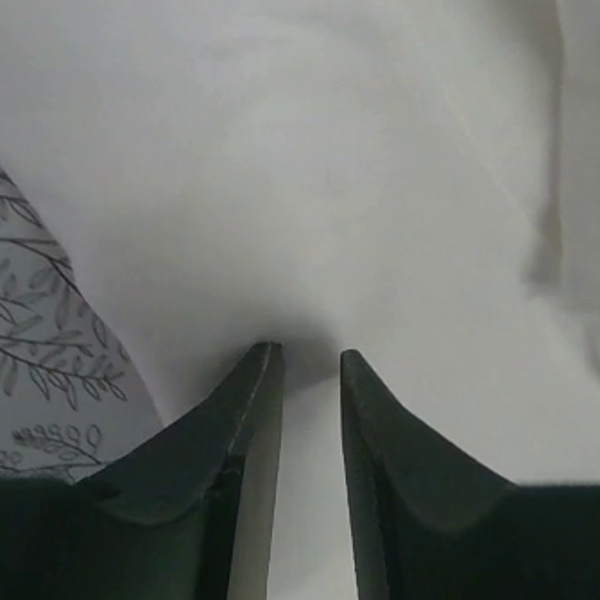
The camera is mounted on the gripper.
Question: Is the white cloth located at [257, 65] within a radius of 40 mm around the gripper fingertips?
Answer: No.

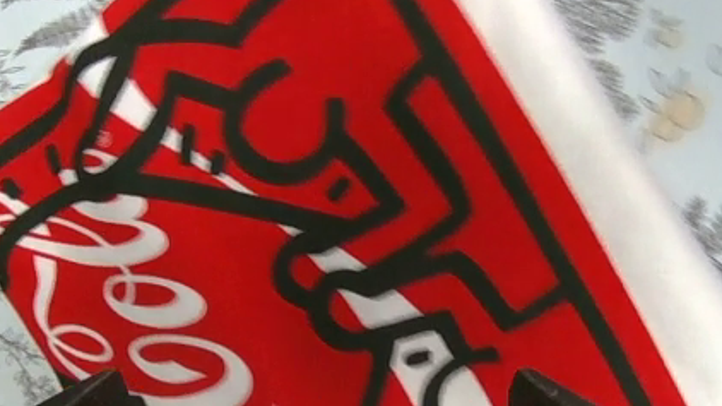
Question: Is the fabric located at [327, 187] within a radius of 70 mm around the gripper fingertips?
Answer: No.

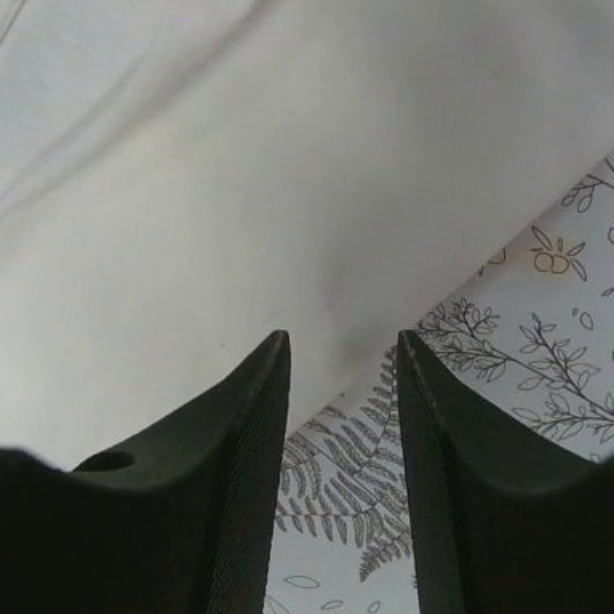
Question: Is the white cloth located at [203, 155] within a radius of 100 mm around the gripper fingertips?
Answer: Yes.

